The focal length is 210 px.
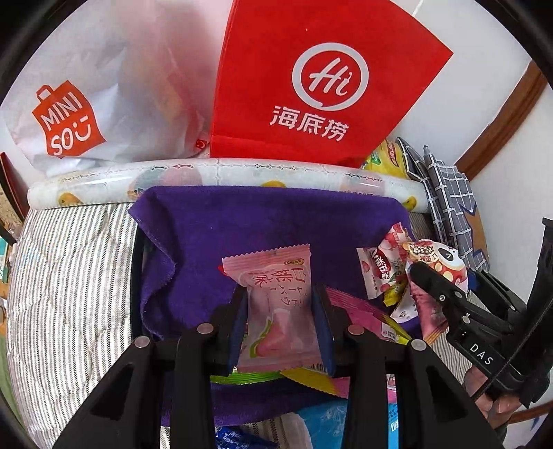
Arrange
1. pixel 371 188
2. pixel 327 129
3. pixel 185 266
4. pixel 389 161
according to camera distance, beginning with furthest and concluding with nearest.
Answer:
pixel 389 161, pixel 371 188, pixel 327 129, pixel 185 266

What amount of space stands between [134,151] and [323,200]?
22.5 cm

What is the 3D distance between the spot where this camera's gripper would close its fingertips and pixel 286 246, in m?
0.10

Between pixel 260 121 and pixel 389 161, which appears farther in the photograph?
pixel 389 161

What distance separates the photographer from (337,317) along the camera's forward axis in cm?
8.5

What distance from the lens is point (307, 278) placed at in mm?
120

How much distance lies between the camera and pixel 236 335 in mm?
81

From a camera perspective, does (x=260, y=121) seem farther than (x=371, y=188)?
No

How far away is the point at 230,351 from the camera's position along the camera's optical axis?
0.07 meters

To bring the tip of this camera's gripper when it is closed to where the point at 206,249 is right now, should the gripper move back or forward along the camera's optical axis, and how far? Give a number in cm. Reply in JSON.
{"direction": "forward", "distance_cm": 6.8}

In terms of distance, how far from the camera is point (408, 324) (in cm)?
21.6

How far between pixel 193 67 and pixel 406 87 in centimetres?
27.3

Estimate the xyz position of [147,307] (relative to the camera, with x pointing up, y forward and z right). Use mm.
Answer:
(-57, 134, -103)

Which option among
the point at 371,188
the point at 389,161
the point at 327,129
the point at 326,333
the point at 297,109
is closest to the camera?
the point at 326,333

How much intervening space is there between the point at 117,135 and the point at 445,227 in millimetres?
487

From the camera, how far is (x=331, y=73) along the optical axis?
16.6 centimetres

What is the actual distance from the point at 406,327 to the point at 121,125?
387 millimetres

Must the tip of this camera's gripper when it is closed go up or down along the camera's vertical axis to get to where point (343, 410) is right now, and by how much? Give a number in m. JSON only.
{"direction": "down", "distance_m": 0.088}

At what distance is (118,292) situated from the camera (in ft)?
0.50

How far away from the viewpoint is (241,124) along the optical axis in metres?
0.22

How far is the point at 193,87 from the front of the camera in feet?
0.76

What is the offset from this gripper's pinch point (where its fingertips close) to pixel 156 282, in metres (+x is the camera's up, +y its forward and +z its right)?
(-0.004, 0.021, -0.103)

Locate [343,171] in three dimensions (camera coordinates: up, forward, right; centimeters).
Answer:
(8.0, 25.4, 7.9)

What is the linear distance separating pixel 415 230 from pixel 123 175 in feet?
1.45

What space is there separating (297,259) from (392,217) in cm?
22.7

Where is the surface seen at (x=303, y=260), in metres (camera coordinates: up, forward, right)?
(-0.015, 0.124, 0.013)
